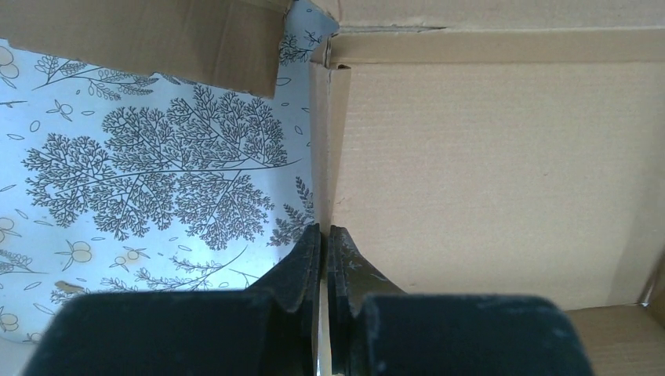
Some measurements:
Question: What depth would a depth sensor at the camera report for the point at (x=94, y=95) in cm? Answer in a sentence.
Answer: The camera sees the point at (x=94, y=95) at a depth of 19 centimetres.

Question: What depth would a depth sensor at the camera report for the point at (x=294, y=204) in cm? Answer in a sentence.
Answer: The camera sees the point at (x=294, y=204) at a depth of 23 centimetres.

Question: What depth would a depth sensor at the camera report for the point at (x=201, y=110) in cm? Answer in a sentence.
Answer: The camera sees the point at (x=201, y=110) at a depth of 20 centimetres.

Question: What depth would a depth sensor at the camera report for the point at (x=636, y=247) in cm? Answer in a sentence.
Answer: The camera sees the point at (x=636, y=247) at a depth of 26 centimetres.

Question: What depth would a depth sensor at the camera report for the point at (x=387, y=147) in cm? Answer in a sentence.
Answer: The camera sees the point at (x=387, y=147) at a depth of 19 centimetres.

